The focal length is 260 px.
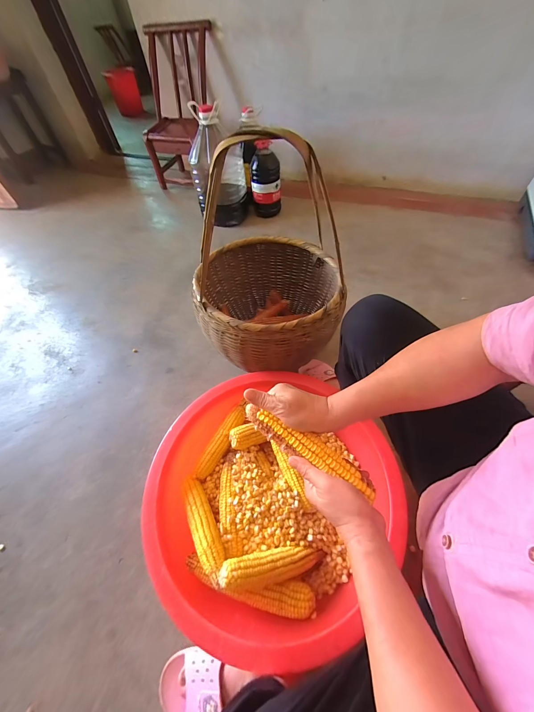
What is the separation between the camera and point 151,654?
50.5 centimetres

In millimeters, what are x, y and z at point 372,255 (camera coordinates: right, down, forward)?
(490, -467, 1195)

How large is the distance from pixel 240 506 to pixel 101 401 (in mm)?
582

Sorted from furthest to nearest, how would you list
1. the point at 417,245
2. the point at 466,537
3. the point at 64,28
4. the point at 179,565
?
the point at 64,28 > the point at 417,245 > the point at 179,565 > the point at 466,537

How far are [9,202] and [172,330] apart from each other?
1.537 meters

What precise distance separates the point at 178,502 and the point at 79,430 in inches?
17.53

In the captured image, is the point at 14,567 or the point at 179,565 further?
the point at 14,567

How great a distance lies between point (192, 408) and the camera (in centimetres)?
63.9

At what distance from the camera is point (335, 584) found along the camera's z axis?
50.0 centimetres

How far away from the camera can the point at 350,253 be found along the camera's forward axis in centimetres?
121.6

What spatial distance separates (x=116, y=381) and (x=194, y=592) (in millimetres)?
654

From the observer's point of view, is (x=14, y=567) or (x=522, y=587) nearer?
(x=522, y=587)

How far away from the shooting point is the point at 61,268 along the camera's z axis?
1.260 m

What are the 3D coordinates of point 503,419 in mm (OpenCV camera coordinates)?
(362, 98, 395)

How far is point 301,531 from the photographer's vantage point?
52.0cm

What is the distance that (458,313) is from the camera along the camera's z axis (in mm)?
956

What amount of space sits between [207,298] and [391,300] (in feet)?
1.906

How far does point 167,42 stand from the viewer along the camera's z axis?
126.3 cm

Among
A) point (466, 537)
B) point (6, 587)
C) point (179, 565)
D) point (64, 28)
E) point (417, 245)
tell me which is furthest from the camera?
point (64, 28)

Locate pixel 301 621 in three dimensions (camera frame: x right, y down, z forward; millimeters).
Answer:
(60, 458, 443)

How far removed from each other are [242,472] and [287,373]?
0.857 feet

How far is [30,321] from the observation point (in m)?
1.046

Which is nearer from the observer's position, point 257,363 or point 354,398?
point 354,398
